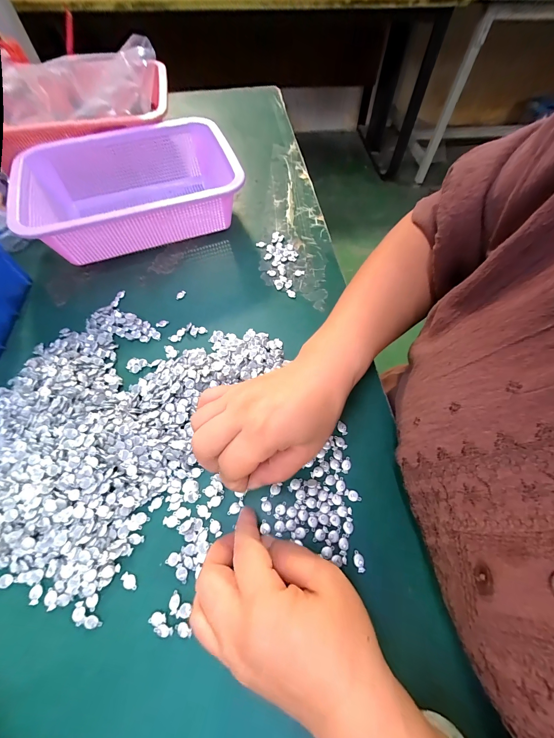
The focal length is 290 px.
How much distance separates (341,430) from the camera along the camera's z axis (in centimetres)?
27.7

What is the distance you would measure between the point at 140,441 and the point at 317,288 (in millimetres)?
258

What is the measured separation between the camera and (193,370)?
294mm

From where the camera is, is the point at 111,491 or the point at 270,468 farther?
the point at 111,491

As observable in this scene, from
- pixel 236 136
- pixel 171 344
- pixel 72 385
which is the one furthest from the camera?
pixel 236 136

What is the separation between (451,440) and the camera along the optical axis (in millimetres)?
183

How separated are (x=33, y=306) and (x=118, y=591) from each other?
1.063 feet

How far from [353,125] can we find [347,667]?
2.710 meters

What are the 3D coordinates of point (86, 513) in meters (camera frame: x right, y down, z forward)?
(-0.151, 0.114, 0.238)

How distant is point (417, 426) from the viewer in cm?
21.0

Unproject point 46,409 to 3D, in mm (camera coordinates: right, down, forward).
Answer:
(-206, 36, 267)

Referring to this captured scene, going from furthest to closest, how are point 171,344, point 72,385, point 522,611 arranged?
point 171,344 > point 72,385 > point 522,611

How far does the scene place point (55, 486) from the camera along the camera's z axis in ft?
0.780

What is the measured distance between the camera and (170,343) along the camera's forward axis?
0.329 meters

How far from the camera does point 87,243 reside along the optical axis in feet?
1.150

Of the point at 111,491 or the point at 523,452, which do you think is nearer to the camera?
the point at 523,452

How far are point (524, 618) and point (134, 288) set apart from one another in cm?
43.4

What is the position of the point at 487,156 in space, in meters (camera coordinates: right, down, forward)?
(0.153, -0.155, 0.210)

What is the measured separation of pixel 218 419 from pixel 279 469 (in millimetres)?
57

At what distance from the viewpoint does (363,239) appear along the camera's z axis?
1579 millimetres

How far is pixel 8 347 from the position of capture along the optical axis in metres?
0.330

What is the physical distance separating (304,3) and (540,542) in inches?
60.25

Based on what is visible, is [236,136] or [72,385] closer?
[72,385]
